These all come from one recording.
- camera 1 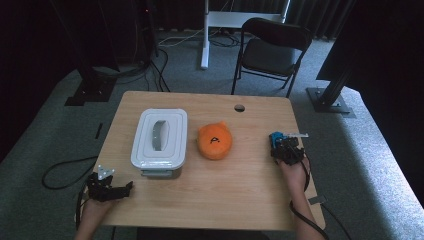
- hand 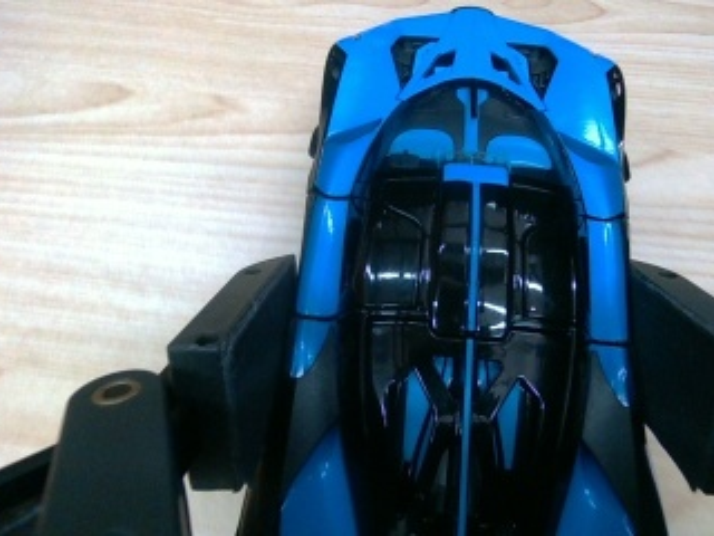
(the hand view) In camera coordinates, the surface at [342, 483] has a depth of 7.4 centimetres.
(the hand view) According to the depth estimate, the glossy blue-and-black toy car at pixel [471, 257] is 8.1 centimetres from the camera.
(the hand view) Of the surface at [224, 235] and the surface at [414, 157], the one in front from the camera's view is the surface at [414, 157].
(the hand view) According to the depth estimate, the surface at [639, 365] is 7.7 centimetres from the camera.
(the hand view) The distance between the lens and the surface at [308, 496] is 7.3 centimetres.
